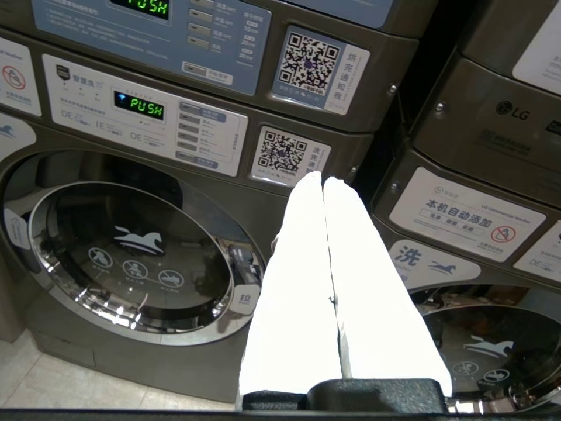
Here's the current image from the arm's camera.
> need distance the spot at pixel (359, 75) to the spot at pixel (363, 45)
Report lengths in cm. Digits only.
3.6
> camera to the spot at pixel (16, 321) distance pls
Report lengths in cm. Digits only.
111.4
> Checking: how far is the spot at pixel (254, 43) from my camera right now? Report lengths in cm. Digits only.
45.3
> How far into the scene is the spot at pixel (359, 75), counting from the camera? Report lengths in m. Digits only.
0.466
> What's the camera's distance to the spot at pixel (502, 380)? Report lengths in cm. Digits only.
83.7
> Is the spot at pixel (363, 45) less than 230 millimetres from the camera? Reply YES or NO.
NO
